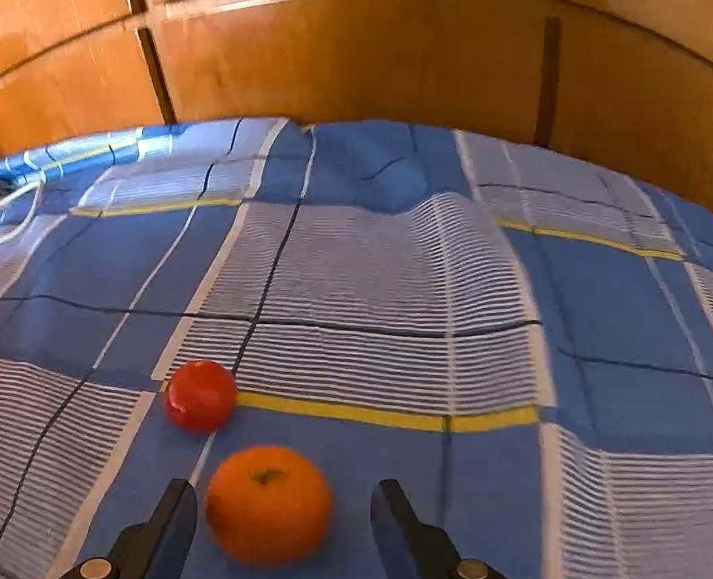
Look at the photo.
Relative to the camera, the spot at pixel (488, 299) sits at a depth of 20 cm.
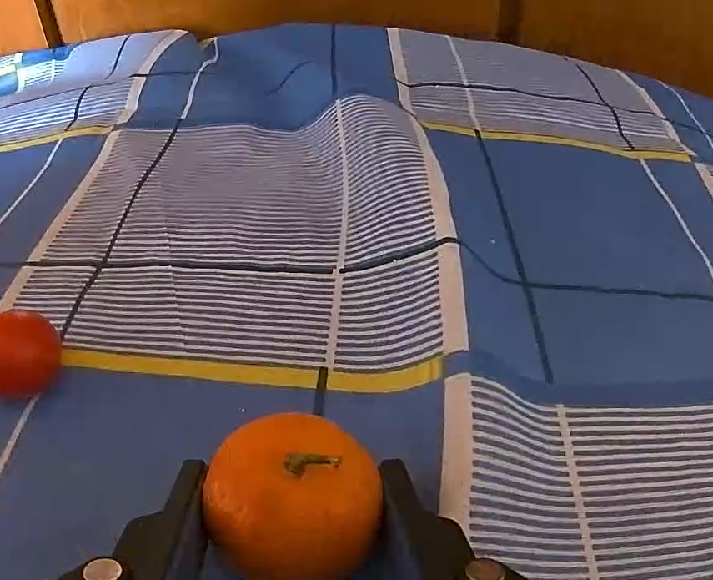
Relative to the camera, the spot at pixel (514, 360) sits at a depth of 15 cm.
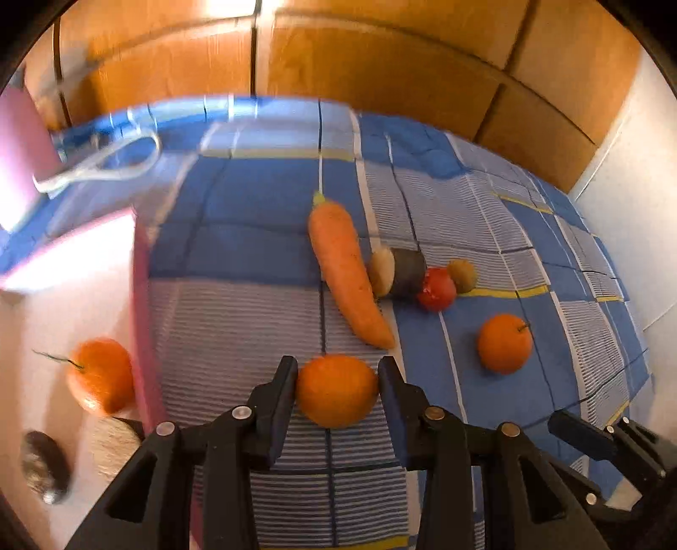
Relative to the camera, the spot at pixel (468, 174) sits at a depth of 26 cm.
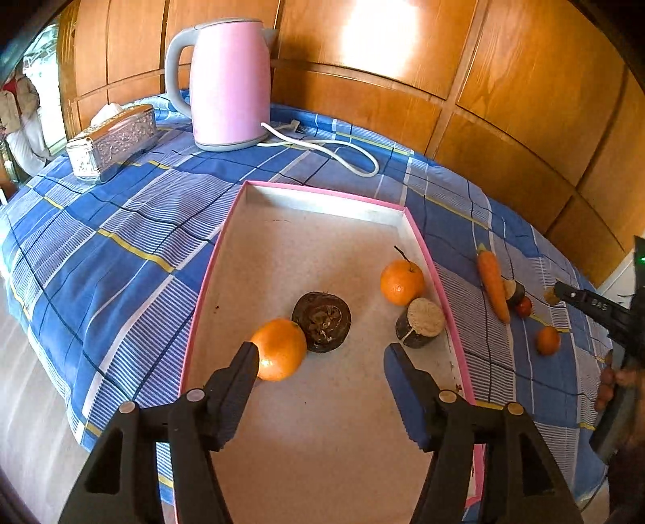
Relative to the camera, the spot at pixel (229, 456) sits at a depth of 12 cm.
